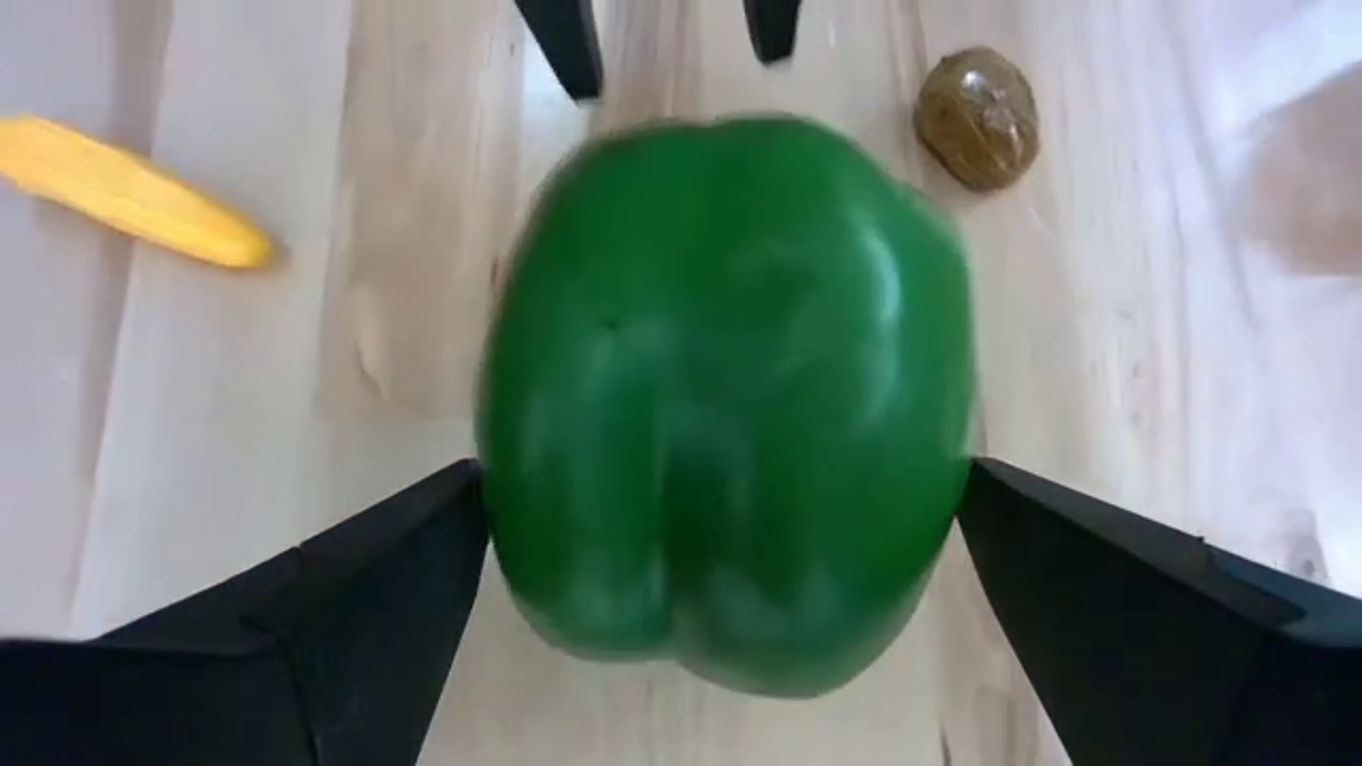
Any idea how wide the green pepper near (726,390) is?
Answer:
The true width of the green pepper near (726,390) is 2.5 inches.
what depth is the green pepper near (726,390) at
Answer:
The green pepper near (726,390) is at a depth of 3.2 inches.
